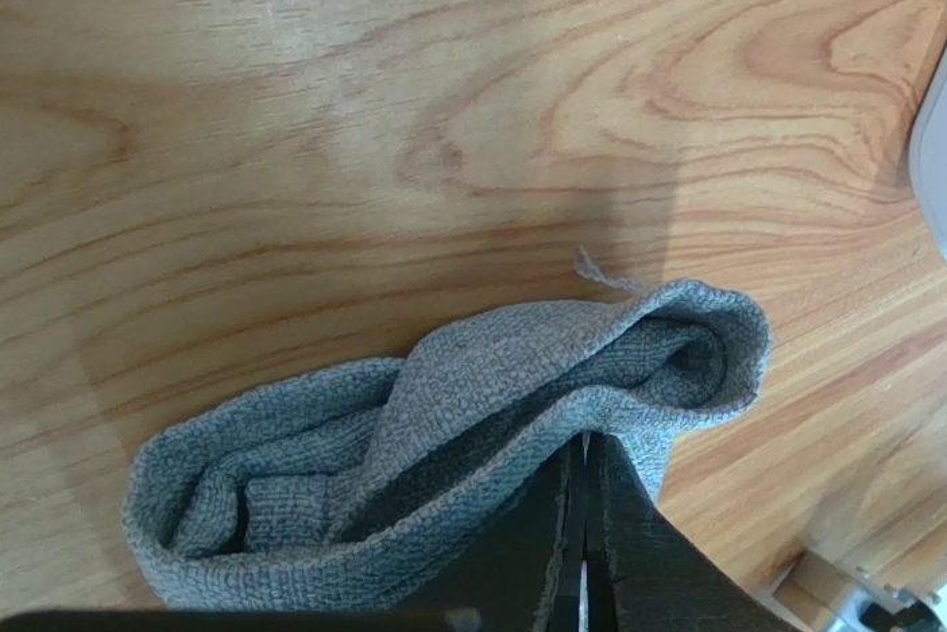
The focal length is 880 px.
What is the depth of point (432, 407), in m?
0.116
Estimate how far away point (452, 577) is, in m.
0.086
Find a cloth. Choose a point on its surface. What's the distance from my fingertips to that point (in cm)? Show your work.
Where the fingertips would meet: pixel (586, 457), depth ~ 14.9 cm
Cloth: pixel (317, 493), depth ~ 11.9 cm
Forward = object depth - fingertip depth = 11.9 - 14.9 = -3.0 cm
Right of the fingertips ~ -3.6 cm
Down from the fingertips ~ 0.1 cm
Straight-line distance = sqrt(forward**2 + right**2 + down**2) = sqrt((-3.0)**2 + (-3.6)**2 + 0.1**2) = 4.7 cm
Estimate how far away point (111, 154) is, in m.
0.083
